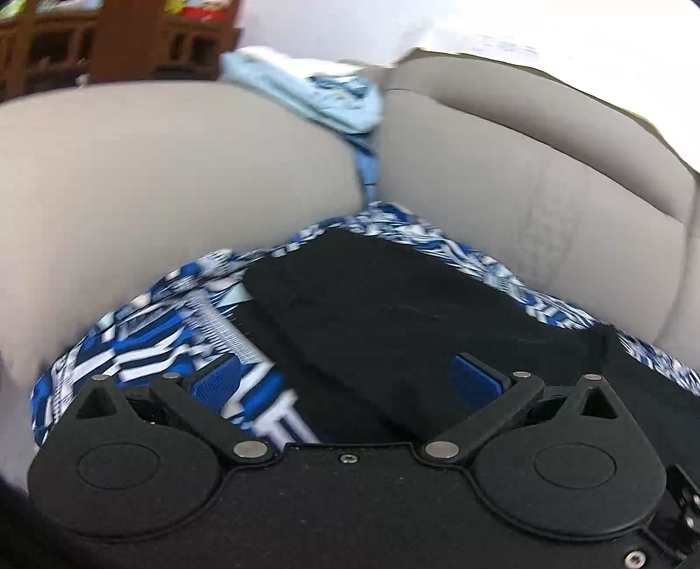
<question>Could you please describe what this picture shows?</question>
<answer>A black two-jawed gripper with blue pads is in front of a light grey sofa, where a black cloth lies on a blue, white and black patterned cloth and some light-blue fabric is draped over the back.</answer>
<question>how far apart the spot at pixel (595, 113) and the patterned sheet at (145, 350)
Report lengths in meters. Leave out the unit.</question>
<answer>0.711</answer>
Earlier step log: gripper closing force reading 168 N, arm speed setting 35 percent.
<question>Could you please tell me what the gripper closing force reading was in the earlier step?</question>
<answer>The gripper closing force reading was 168 N.</answer>
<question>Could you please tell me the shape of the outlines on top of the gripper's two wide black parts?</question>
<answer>Oval</answer>
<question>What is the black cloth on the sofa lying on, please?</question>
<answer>A patterned cloth</answer>
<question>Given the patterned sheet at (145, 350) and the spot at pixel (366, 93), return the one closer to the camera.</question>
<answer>patterned sheet at (145, 350)</answer>
